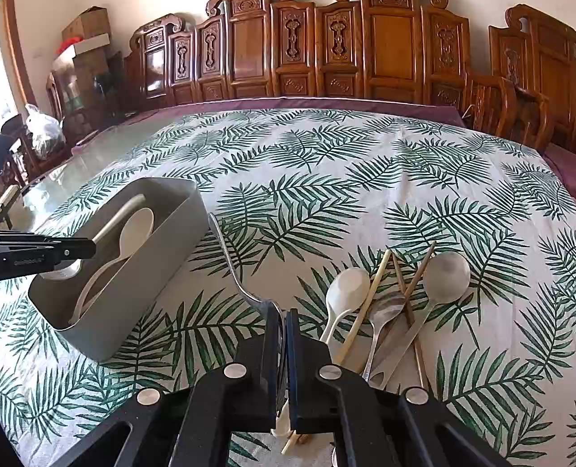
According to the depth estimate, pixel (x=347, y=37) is 98.2 centimetres from the camera.
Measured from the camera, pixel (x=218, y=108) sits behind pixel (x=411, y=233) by 91.5 centimetres.
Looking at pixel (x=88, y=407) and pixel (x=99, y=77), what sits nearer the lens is pixel (x=88, y=407).
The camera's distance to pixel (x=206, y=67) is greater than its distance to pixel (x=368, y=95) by 22.1 centimetres.
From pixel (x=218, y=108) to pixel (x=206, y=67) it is 38.1 centimetres.
